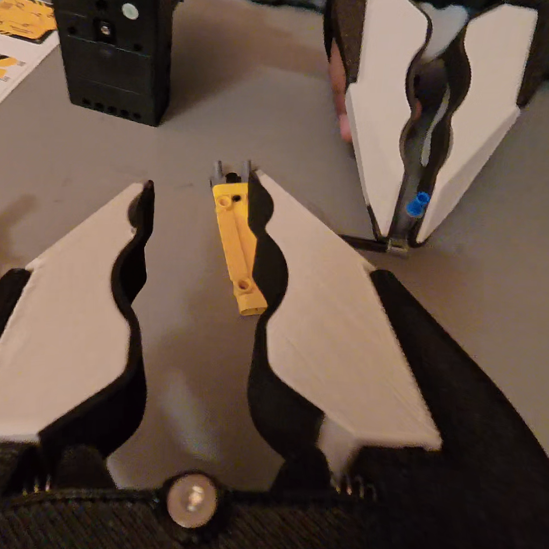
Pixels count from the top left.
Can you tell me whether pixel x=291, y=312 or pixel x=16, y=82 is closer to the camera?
pixel x=291, y=312

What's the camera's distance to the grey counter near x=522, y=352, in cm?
22.6 cm

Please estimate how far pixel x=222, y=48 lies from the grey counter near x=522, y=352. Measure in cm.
26.0 cm

